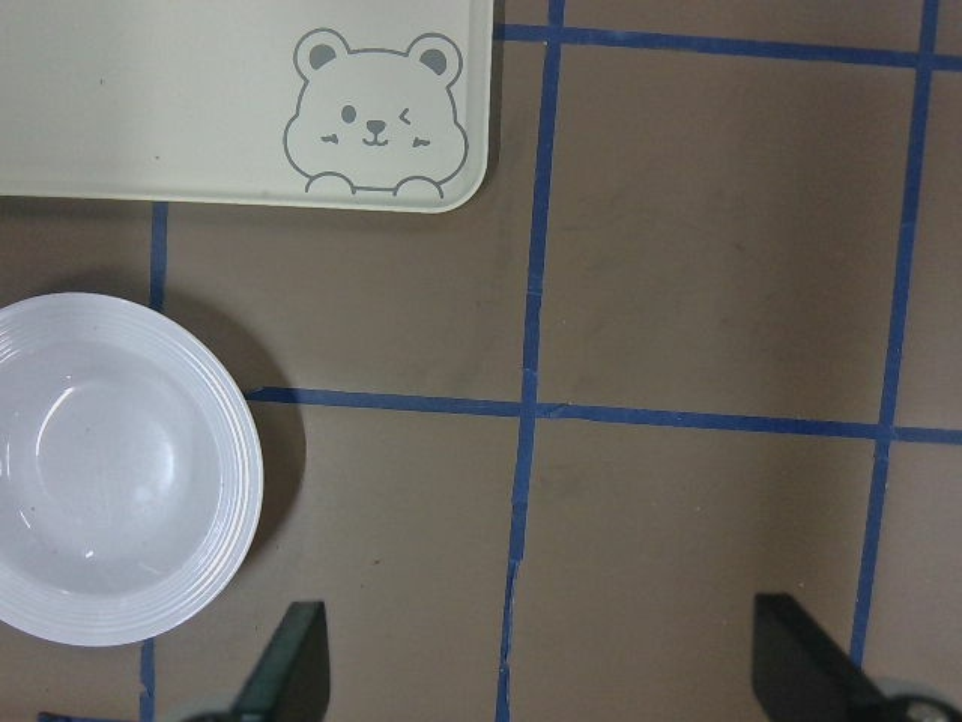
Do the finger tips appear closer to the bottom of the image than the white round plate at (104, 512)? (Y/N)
Y

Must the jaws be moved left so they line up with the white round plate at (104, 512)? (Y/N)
Y

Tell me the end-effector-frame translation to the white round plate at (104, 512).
left 0.263 m, down 0.069 m and forward 0.293 m

